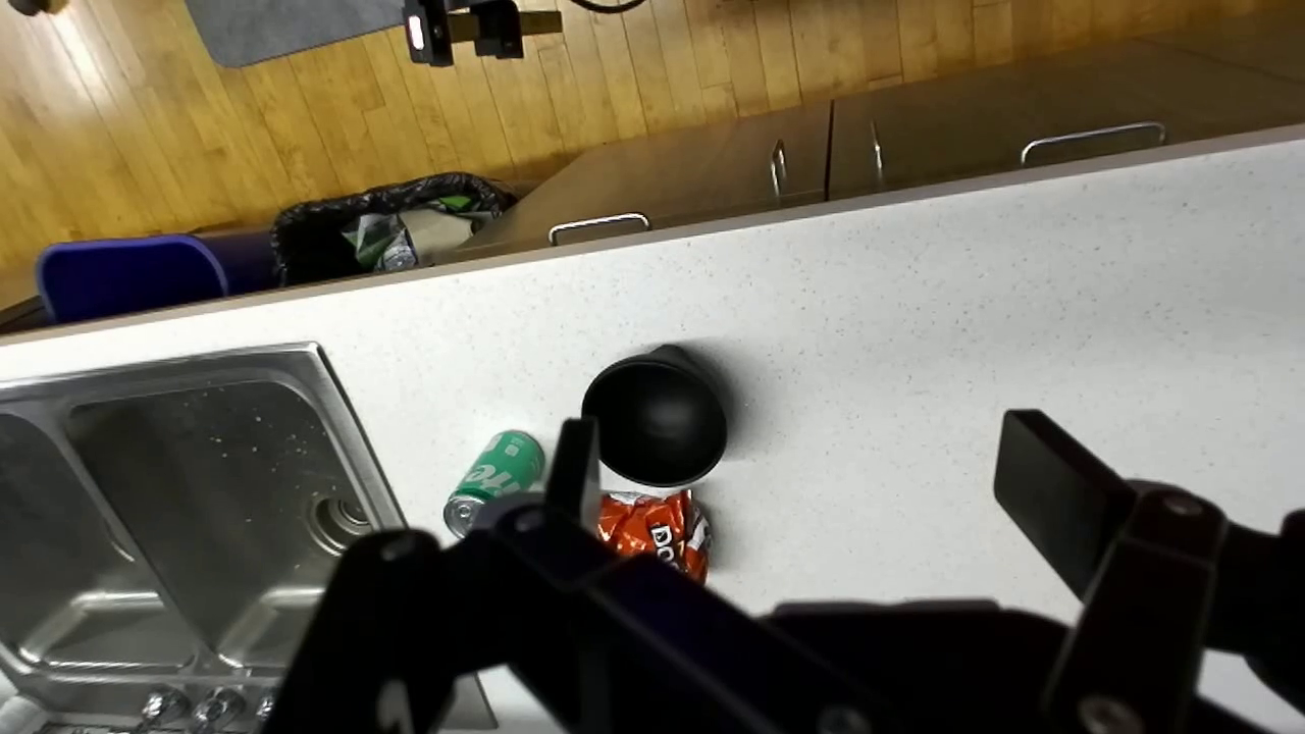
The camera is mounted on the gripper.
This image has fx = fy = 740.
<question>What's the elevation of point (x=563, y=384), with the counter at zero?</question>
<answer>approx. 0.0 centimetres</answer>
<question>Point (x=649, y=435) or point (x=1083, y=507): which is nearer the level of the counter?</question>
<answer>point (x=649, y=435)</answer>
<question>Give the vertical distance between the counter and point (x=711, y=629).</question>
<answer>approx. 49.8 centimetres</answer>
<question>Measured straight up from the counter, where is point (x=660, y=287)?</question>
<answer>approx. 0.0 centimetres</answer>
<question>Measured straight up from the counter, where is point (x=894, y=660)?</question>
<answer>approx. 49.3 centimetres</answer>
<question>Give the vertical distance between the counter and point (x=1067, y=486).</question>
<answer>approx. 44.0 centimetres</answer>
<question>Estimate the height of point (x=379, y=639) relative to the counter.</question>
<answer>approx. 50.3 centimetres</answer>
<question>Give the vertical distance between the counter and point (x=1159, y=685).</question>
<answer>approx. 50.0 centimetres</answer>
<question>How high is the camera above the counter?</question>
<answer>approx. 55.8 centimetres</answer>
